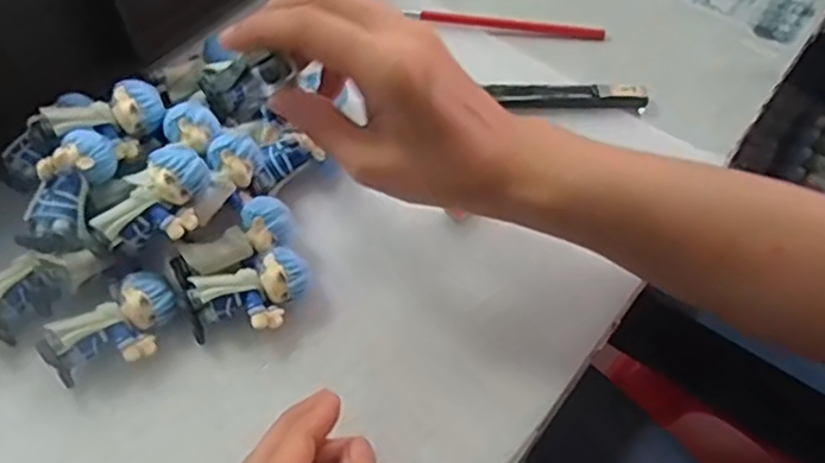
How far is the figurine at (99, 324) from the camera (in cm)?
34.4
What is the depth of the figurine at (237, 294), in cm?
35.3
